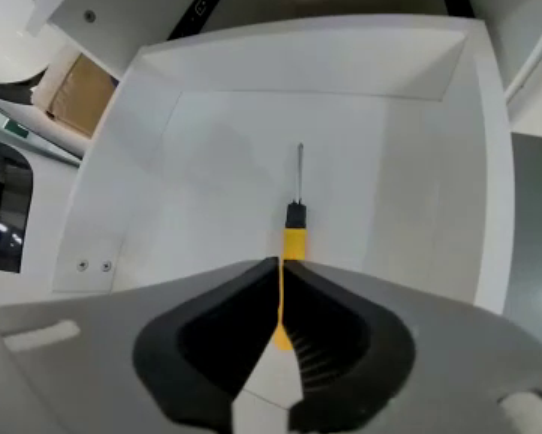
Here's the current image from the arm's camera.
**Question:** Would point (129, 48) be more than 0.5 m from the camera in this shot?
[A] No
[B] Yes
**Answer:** A

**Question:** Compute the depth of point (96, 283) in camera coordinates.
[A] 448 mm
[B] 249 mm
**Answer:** B

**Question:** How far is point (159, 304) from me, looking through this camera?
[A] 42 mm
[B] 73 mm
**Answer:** B

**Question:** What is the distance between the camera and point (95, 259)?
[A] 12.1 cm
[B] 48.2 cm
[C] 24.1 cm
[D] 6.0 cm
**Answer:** C

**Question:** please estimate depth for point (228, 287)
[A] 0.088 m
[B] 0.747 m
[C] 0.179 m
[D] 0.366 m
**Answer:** A

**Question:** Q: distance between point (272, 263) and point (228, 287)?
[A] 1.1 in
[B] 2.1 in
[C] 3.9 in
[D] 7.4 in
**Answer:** A

